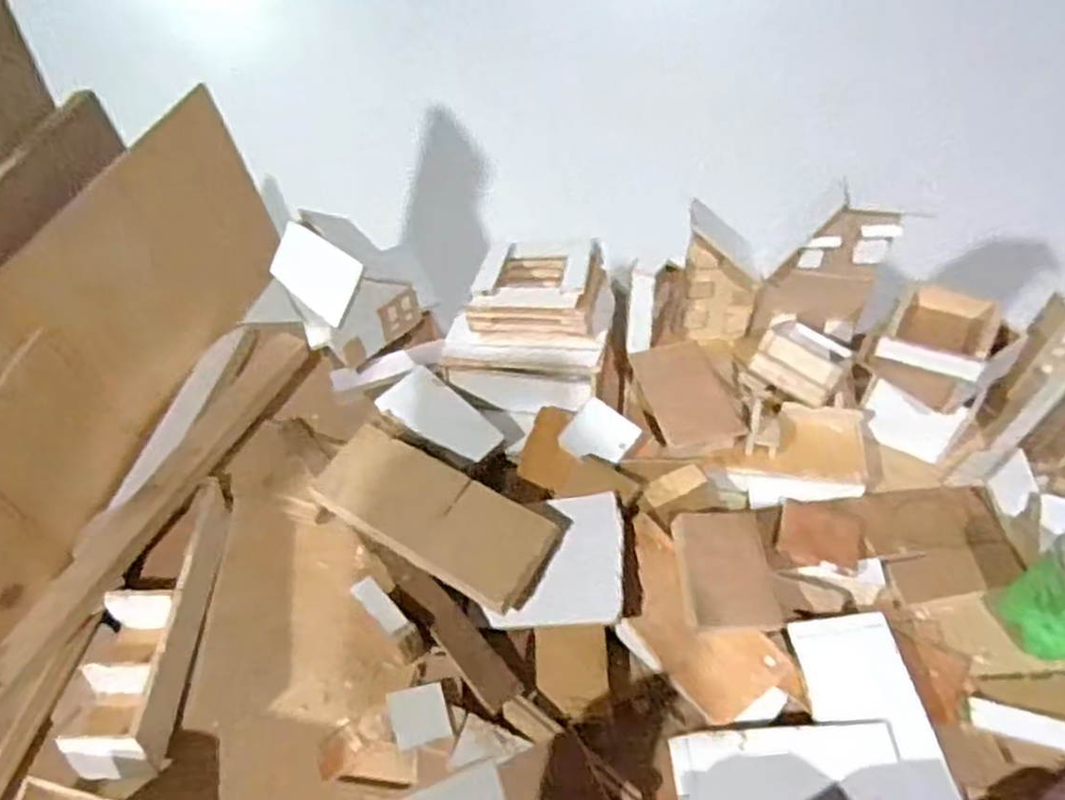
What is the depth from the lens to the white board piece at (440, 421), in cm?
60.6
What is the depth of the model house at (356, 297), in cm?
60.6
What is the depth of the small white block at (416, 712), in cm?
47.7
